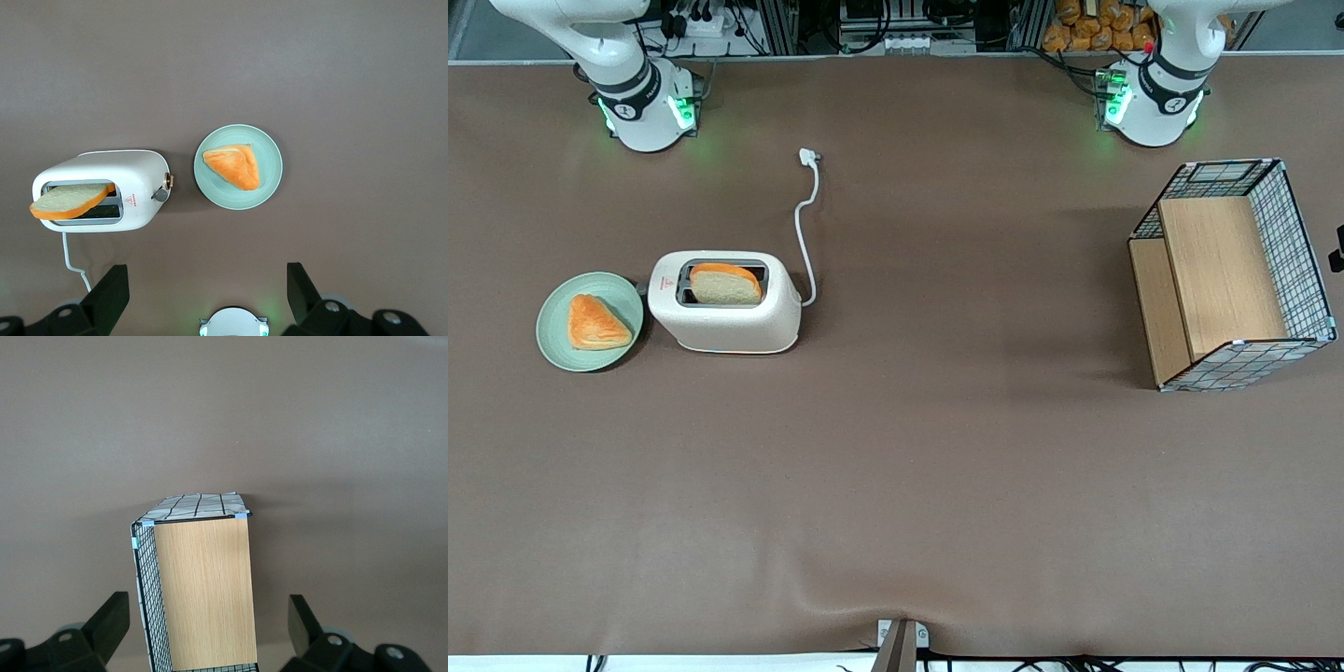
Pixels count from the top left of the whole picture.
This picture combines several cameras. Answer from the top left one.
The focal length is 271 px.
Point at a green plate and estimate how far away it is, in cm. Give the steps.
Location: (270, 183)
Endpoints: (193, 166), (282, 166)
Size in pixels = 282 − 193 = 89 px
True size ≈ 20.4 cm
Distance from the camera = focal length × true size / size in pixels = 271 × 20.4 / 89 = 62.1 cm
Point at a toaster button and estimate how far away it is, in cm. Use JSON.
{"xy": [161, 195], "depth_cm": 50.6}
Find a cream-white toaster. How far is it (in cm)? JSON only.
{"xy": [143, 189], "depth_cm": 48.7}
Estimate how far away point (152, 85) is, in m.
0.593
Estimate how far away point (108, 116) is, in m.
0.614
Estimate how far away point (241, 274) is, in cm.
70.5
